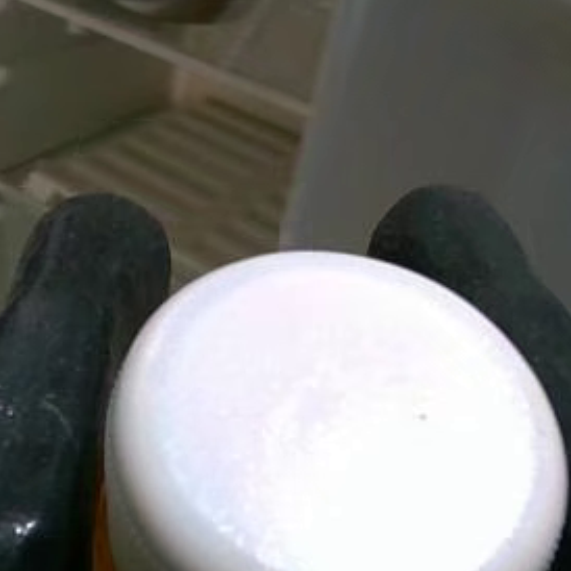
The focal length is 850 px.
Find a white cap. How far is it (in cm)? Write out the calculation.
Location: (334, 455)
Opposite edges: (107, 486), (565, 486)
Size in pixels = 565 - 107 = 458 px
Real size ≈ 3.1 cm
Distance = focal length × real size / size in pixels = 850 × 3.1 / 458 = 5.8 cm
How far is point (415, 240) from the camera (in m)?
0.09
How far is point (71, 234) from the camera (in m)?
0.09
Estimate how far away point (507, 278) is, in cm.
7.8
